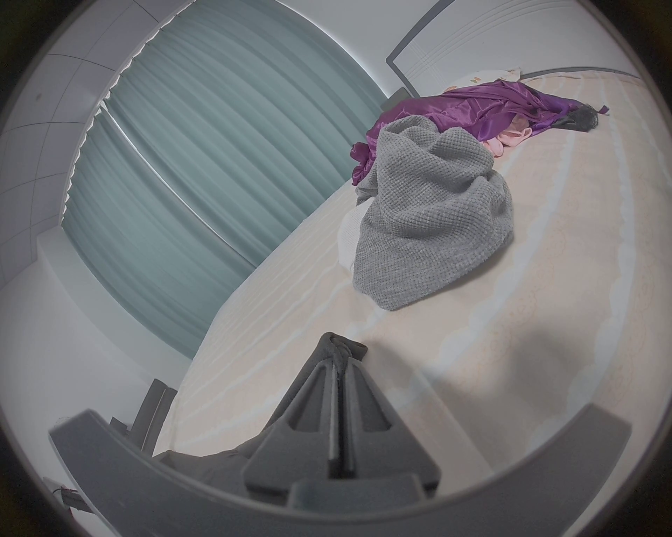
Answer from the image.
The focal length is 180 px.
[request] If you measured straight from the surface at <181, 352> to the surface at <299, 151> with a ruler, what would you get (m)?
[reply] 2.513
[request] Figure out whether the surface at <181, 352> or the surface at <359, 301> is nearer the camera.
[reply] surface at <359, 301>
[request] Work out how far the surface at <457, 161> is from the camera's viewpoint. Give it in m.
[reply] 0.120
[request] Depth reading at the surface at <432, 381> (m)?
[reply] 0.093
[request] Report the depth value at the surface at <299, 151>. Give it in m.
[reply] 1.120
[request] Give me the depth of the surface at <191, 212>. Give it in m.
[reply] 1.145
